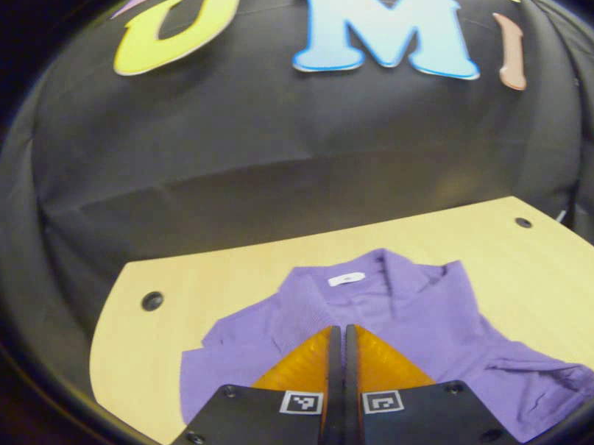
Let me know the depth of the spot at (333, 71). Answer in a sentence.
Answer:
Relative to the camera, the spot at (333, 71) sits at a depth of 14.1in.
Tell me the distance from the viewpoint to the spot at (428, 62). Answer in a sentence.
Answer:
The spot at (428, 62) sits 13.1in from the camera.
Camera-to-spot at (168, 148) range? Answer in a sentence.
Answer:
The estimated depth of the spot at (168, 148) from the camera is 17.0in.
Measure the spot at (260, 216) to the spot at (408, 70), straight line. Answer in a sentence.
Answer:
The 3D distance between the spot at (260, 216) and the spot at (408, 70) comes to 19.2in.
